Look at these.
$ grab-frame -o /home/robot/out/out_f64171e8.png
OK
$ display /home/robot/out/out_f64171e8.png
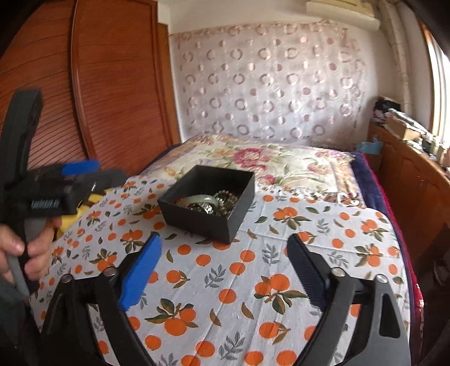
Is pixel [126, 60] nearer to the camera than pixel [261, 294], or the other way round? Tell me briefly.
In the depth comparison of pixel [261, 294] and pixel [126, 60], the closer one is pixel [261, 294].

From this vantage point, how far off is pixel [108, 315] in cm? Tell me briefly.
Seen from the camera, pixel [108, 315] lies at a depth of 4.0 cm.

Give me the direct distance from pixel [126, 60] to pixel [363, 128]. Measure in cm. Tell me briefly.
The vector from pixel [126, 60] to pixel [363, 128] has a length of 237.0 cm.

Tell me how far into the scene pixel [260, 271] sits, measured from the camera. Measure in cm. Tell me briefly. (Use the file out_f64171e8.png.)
The distance between the lens and pixel [260, 271] is 20.7 cm.

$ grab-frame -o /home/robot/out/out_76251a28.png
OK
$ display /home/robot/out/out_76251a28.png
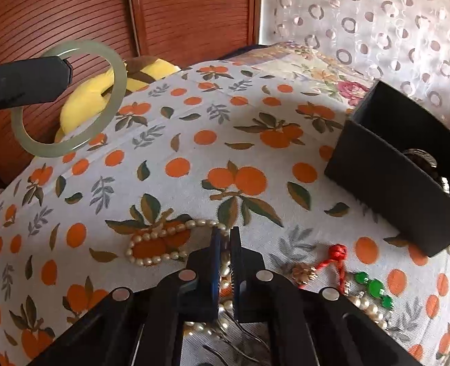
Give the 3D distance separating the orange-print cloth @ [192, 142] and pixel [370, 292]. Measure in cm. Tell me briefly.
The 3D distance between the orange-print cloth @ [192, 142] and pixel [370, 292] comes to 18.5 cm.

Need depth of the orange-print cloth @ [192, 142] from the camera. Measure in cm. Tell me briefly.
The orange-print cloth @ [192, 142] lies at roughly 18.7 cm from the camera.

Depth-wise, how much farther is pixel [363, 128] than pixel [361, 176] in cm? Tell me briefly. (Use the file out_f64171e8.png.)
The additional distance from the camera to pixel [363, 128], beyond pixel [361, 176], is 60.3 cm.

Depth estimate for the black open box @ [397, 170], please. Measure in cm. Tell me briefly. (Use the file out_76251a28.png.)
The black open box @ [397, 170] sits 10.1 cm from the camera.

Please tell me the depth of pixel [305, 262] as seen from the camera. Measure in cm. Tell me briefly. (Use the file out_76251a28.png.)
Pixel [305, 262] has a depth from the camera of 11.9 cm.

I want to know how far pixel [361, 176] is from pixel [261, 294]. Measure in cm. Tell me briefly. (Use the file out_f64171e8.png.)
The vector from pixel [361, 176] to pixel [261, 294] has a length of 107.8 cm.

